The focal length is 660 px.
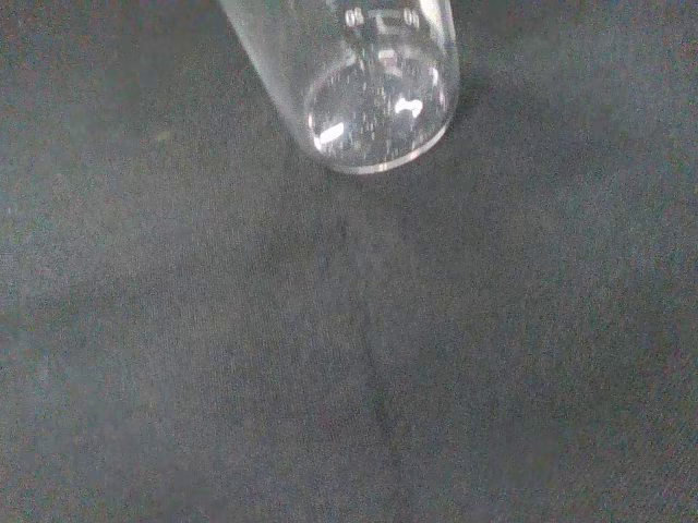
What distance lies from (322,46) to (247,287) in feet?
0.210

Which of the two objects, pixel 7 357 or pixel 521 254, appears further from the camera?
pixel 7 357

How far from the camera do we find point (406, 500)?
0.138 meters

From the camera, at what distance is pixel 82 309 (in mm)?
186

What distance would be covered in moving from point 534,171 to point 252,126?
0.087m

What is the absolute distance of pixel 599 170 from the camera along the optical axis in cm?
16.7

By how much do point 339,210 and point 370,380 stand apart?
5.0cm

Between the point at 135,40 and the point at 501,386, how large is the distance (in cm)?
18.3

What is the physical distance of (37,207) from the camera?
0.211 m

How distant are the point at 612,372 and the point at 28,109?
0.210m

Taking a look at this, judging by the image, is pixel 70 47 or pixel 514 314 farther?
pixel 70 47

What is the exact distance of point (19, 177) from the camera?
221mm

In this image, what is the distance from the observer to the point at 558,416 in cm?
13.9

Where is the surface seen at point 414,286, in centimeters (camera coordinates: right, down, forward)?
(1.5, 0.6, 16.4)

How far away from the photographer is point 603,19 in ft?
0.633

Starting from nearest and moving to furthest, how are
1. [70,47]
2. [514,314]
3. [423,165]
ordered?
[514,314], [423,165], [70,47]

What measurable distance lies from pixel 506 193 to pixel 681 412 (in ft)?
0.215

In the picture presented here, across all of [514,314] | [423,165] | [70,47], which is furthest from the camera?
[70,47]

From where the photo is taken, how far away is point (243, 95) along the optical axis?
0.215 metres

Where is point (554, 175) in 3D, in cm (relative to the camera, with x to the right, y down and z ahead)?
(5.1, -2.2, 17.0)

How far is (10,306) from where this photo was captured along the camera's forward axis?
0.193 meters

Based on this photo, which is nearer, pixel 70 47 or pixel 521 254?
pixel 521 254

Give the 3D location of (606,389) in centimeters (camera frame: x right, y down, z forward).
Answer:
(5.3, 2.6, 14.0)
